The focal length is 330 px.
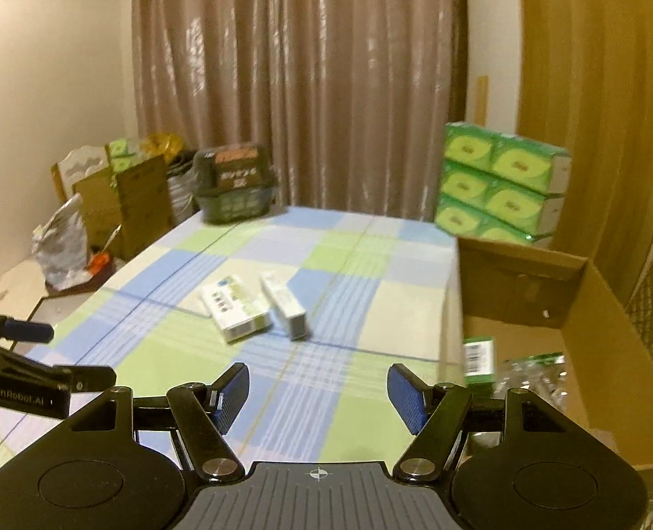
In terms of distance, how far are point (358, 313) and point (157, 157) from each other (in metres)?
1.279

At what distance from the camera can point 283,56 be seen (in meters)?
1.328

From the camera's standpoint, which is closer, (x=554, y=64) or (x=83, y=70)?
(x=554, y=64)

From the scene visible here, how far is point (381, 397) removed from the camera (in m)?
0.348

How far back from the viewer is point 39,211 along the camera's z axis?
124.1 cm

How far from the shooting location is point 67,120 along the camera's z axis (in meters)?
1.290

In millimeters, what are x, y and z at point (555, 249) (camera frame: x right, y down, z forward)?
(564, -48, 695)

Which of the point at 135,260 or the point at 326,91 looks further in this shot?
the point at 326,91

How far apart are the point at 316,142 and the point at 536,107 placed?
1.122 meters

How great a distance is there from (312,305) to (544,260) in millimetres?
339

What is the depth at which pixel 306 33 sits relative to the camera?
4.282 ft

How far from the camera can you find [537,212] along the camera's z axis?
19.72 inches

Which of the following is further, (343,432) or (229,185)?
(229,185)

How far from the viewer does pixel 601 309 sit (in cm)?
31.3

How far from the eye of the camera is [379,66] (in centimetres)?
131.5

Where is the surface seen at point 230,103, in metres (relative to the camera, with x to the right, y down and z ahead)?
(-0.472, -0.815, 1.508)

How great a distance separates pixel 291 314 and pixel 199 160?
0.455m

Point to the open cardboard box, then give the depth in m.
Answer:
(599, 302), 0.321 m

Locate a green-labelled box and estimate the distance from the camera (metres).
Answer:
[479, 360], 0.239 metres
